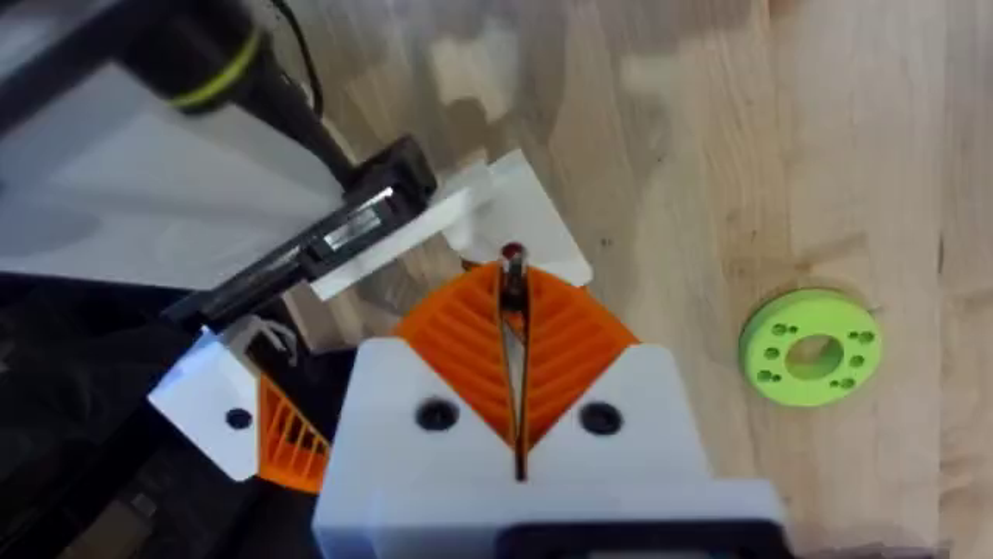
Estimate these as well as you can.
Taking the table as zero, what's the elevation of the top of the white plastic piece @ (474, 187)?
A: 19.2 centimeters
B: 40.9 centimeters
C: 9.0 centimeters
A
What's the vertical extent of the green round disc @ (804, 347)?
2.1 centimeters.
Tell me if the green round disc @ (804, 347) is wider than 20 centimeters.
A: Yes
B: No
B
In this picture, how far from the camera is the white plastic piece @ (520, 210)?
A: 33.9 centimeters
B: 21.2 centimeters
B
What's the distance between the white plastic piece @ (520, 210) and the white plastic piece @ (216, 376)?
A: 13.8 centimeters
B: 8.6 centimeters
A
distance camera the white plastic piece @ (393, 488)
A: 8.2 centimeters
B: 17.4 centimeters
A
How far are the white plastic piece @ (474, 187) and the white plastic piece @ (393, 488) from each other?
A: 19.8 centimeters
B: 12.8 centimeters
B
